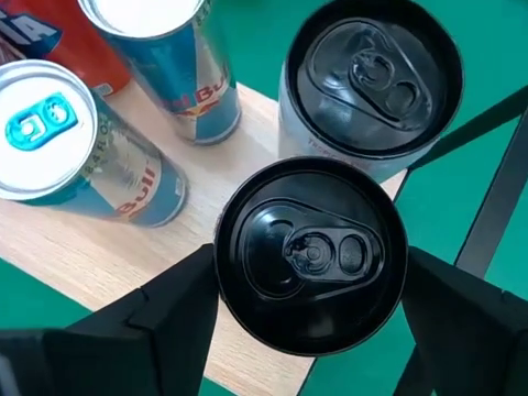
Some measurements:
Query: In a left-right flipped copy of this picture, which side would the blue-tabbed can at <48, 152> be on relative to the blue can at <164, 33>, left or right?
(a) left (b) right
Result: b
Query: Looking from the camera, where would a wedge on the blue-tabbed can at <48, 152> stop it from drifting sideways into the blue can at <164, 33>, left or right?
(a) right (b) left
Result: a
Query: If the photo is cropped starting at the upper edge, would the blue can at <164, 33> be removed before the blue-tabbed can at <48, 152>?
(a) no (b) yes
Result: b
Query: If an ultrasonic sensor beside the lens pinged both, which echo would return last: the blue-tabbed can at <48, 152> or the red Fanta can at <46, 28>?
(a) the red Fanta can (b) the blue-tabbed can
Result: a
Query: In a camera coordinate system whose z axis points into the scene, would the blue-tabbed can at <48, 152> sit at a higher z than the red Fanta can at <46, 28>?
(a) no (b) yes
Result: a
